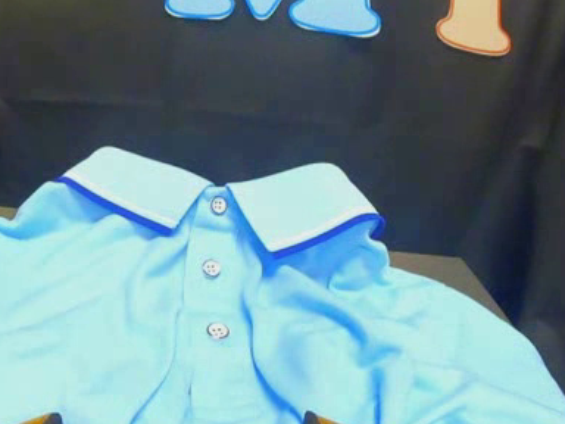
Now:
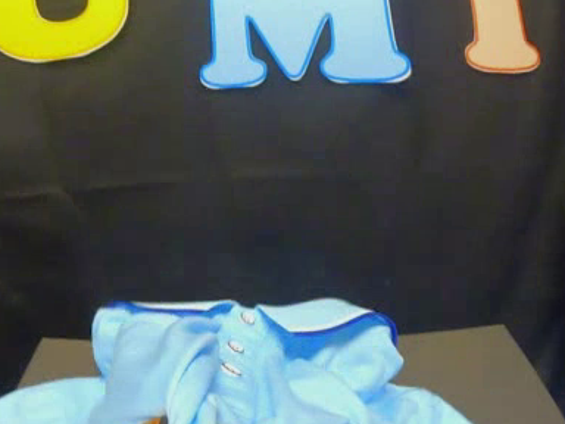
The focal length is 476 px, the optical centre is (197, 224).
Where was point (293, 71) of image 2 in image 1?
[260, 11]
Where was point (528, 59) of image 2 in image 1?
[499, 44]
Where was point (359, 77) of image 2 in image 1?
[326, 26]
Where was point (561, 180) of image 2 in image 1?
[512, 168]
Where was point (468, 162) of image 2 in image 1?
[420, 131]
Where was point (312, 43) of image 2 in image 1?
out of view
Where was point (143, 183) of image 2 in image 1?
[82, 104]
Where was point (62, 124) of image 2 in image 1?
[13, 35]
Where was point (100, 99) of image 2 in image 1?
[58, 14]
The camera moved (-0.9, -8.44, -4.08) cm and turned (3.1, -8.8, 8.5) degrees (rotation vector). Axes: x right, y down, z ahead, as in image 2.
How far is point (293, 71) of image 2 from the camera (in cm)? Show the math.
Same point in image 1: (260, 11)
Lens distortion: too large to triangulate
Depth ≈ 71.6 cm
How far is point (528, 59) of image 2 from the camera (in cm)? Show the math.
Same point in image 1: (499, 44)
Lens distortion: too large to triangulate
Depth ≈ 64.0 cm
